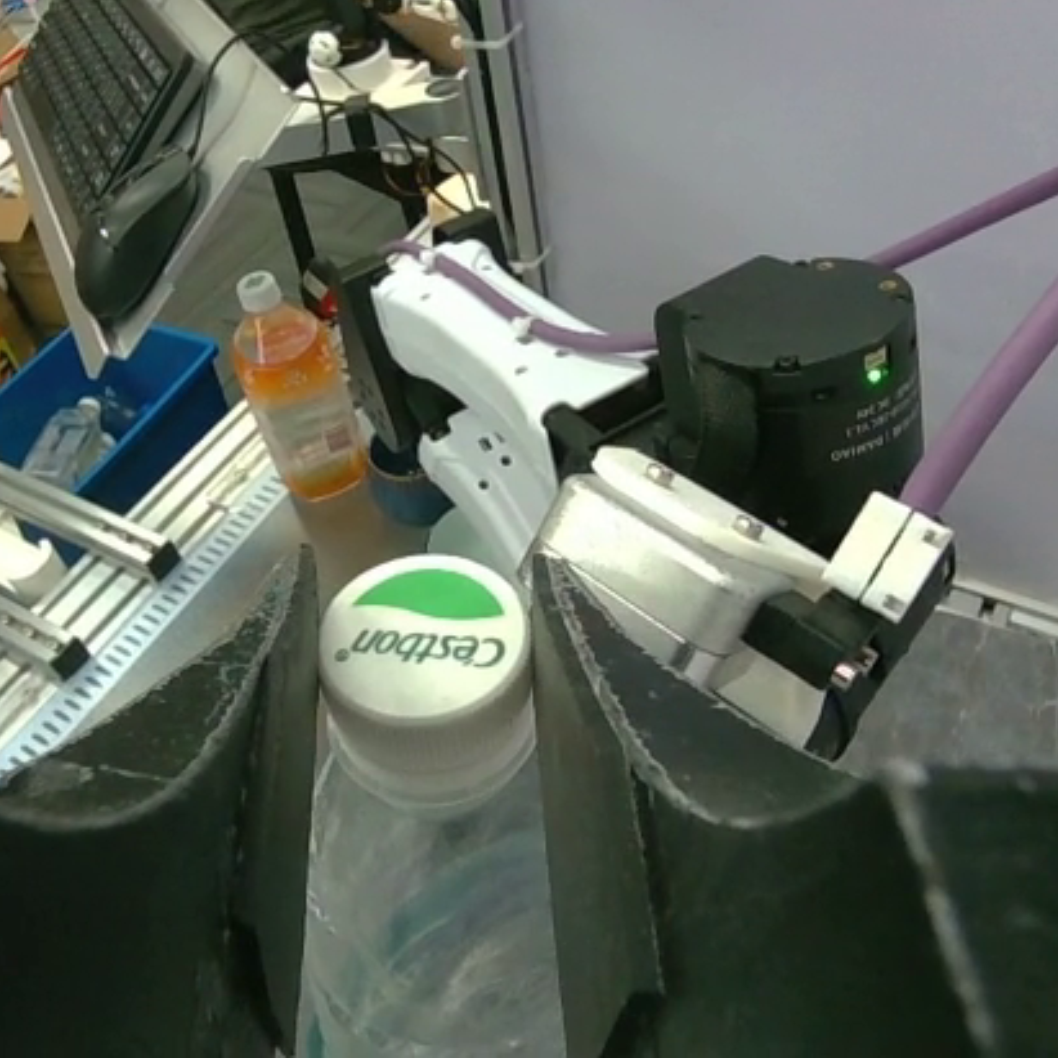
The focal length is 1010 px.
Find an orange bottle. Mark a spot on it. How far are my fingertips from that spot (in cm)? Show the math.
Where the fingertips would meet: at (433, 583), depth ≈ 14.9 cm
Orange bottle: at (287, 364), depth ≈ 77.5 cm
Ahead = object depth - fingertip depth = 77.5 - 14.9 = 62.6 cm
Right of the fingertips ≈ -12.0 cm
Down from the fingertips ≈ -8.1 cm
Distance = sqrt(ahead^2 + right^2 + down^2) = sqrt(62.6^2 + (-12.0)^2 + (-8.1)^2) = 64.3 cm
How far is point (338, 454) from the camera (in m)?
0.839
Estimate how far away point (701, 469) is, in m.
0.274
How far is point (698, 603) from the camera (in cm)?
17.2
